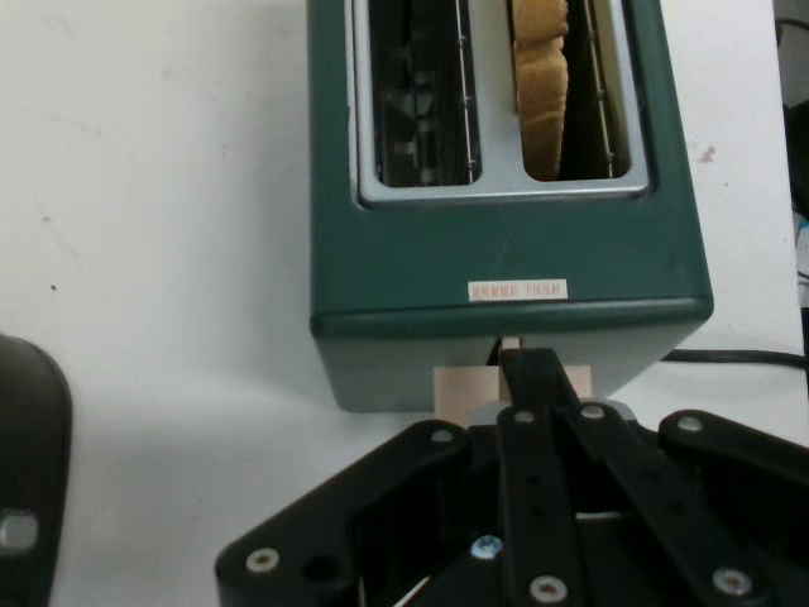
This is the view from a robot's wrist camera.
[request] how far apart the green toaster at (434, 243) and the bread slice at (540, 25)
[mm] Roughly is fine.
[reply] Approx. 72mm
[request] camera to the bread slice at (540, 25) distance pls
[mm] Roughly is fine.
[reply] Approx. 228mm
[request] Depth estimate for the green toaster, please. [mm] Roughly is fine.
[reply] Approx. 240mm
